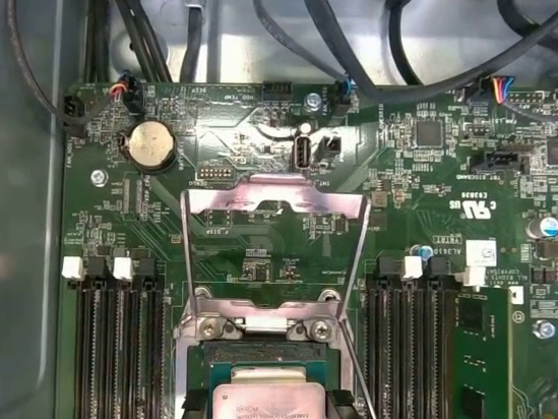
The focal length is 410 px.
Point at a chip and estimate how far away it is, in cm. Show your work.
Position in the image: (427, 129)
Opposite edges: (416, 134), (441, 134)
Size in the image = 441 - 416 = 25 px
True size ~ 1.1 cm
Distance = focal length * true size / size in the image = 410 * 1.1 / 25 = 18.0 cm
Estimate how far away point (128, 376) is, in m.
0.172
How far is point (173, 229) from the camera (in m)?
0.177
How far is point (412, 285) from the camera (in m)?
0.168
